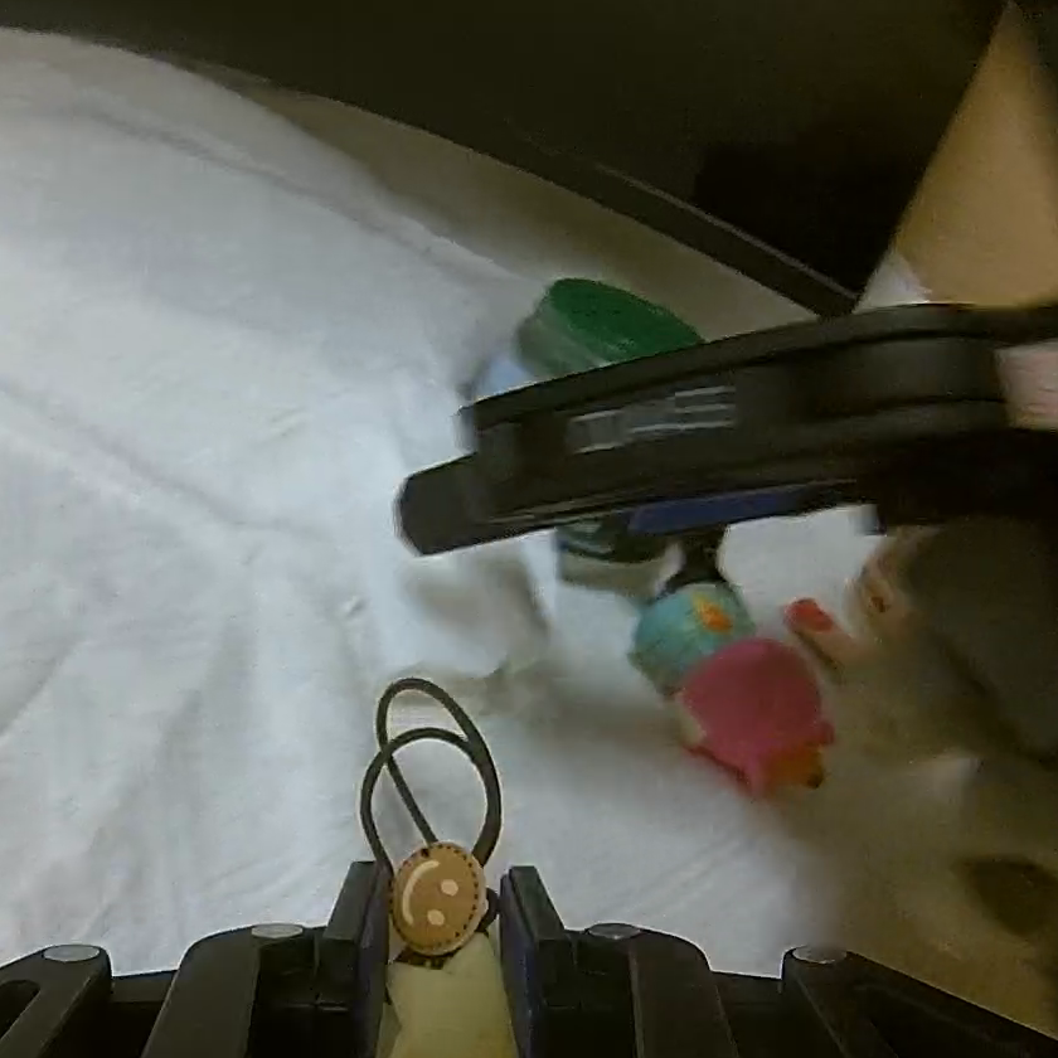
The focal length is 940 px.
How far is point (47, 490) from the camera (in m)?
0.263
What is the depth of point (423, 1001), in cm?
12.7
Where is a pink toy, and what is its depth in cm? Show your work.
Position in the image: (751, 709)
Opposite edges: (728, 644), (777, 789)
Span in the image = √((777 - 728)² + (789 - 644)²) = 153 px
Real span ≈ 4.6 cm
Depth = focal length · real span / span in the image = 940 · 4.6 / 153 = 28.3 cm
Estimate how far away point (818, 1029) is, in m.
0.078
